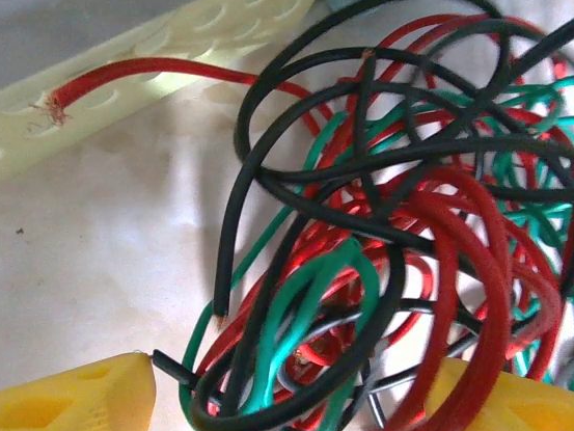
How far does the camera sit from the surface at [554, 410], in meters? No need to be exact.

Approx. 0.07 meters.

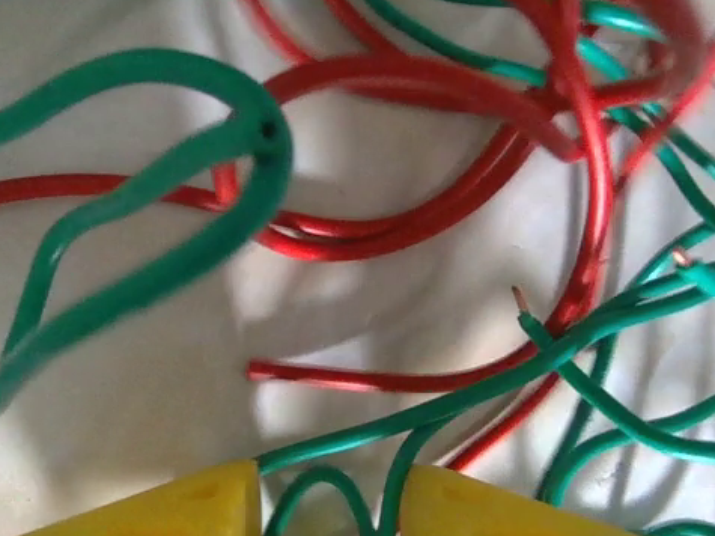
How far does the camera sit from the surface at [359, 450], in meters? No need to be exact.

Approx. 0.10 meters.

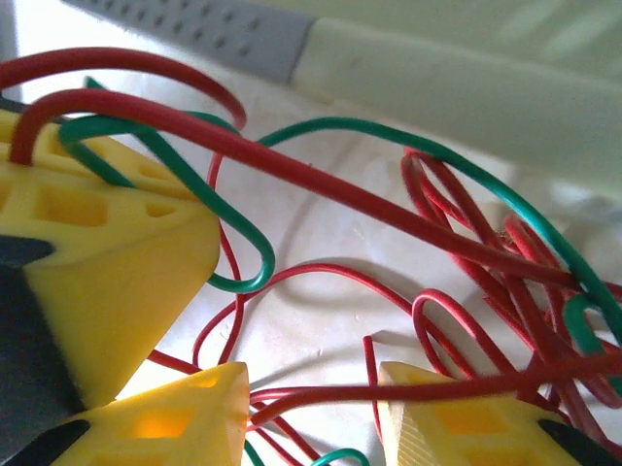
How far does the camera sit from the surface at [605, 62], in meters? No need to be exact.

Approx. 0.10 meters.

